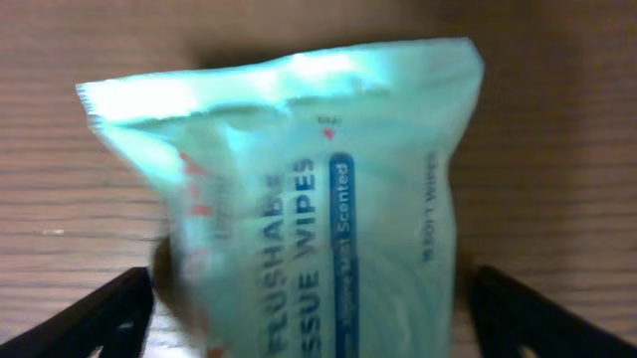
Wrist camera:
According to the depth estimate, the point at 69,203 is 10 cm from the camera.
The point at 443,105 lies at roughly 7 cm from the camera.
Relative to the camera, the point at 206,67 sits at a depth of 10 cm.
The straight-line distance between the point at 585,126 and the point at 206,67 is 12 cm.
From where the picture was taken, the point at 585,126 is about 10 cm away.
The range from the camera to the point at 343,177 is 7 cm.
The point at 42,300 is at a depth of 11 cm.
